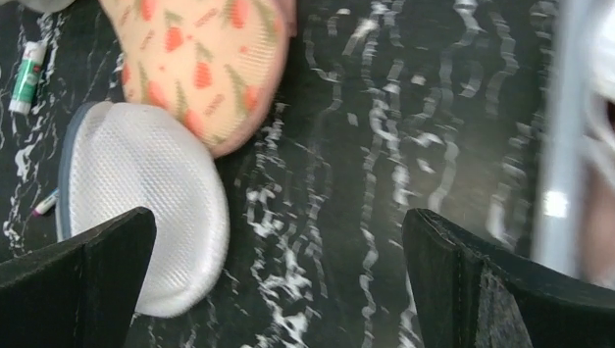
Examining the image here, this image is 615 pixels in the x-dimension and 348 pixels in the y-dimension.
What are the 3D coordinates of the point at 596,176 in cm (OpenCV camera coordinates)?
(13.2, 0.1, 19.4)

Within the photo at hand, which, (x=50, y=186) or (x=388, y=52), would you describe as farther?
(x=50, y=186)

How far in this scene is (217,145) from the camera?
0.352 m

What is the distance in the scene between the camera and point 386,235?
0.327 m

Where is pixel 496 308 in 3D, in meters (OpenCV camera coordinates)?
(0.037, 0.026, 0.084)

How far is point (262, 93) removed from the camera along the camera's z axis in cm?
32.6

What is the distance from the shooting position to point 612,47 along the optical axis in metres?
0.191

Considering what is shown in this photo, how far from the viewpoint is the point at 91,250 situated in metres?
0.101

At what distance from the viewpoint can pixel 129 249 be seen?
12.4 centimetres

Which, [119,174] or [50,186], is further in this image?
[50,186]

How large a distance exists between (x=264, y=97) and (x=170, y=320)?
0.220 meters

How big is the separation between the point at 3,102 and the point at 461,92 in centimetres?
51.5

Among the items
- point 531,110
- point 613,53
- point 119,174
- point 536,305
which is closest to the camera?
point 536,305

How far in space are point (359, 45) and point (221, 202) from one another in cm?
17.1

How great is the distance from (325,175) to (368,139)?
0.150 feet

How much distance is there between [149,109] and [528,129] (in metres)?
0.285

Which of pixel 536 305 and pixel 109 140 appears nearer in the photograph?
pixel 536 305

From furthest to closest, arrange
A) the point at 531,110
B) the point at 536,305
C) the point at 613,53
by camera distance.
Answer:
the point at 531,110 > the point at 613,53 > the point at 536,305

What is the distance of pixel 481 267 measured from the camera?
0.300 ft

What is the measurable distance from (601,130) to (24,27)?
59.1cm

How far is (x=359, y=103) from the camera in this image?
1.136ft

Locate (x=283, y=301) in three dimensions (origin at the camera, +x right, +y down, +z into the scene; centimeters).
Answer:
(-2.0, 10.4, 34.9)

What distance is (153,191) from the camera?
1.098 ft
